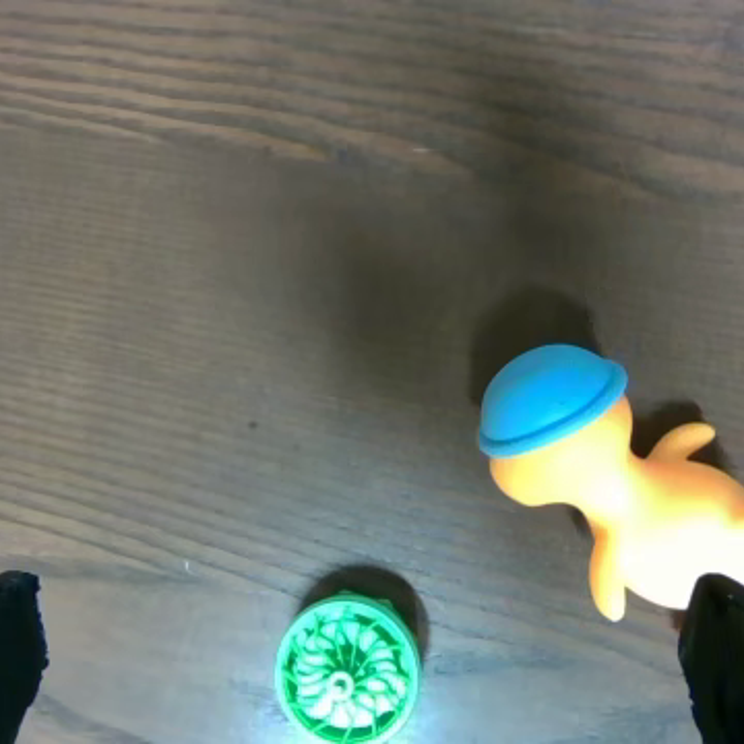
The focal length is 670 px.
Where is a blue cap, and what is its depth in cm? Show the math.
Location: (556, 385)
Opposite edges: (479, 427), (611, 361)
Span in the image = sqrt((611 - 479)**2 + (427 - 361)**2) = 148 px
Actual span ~ 4.7 cm
Distance = focal length * actual span / span in the image = 670 * 4.7 / 148 = 21.3 cm
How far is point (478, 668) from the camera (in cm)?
25.1
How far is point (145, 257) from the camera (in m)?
0.292
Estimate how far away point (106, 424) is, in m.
0.283
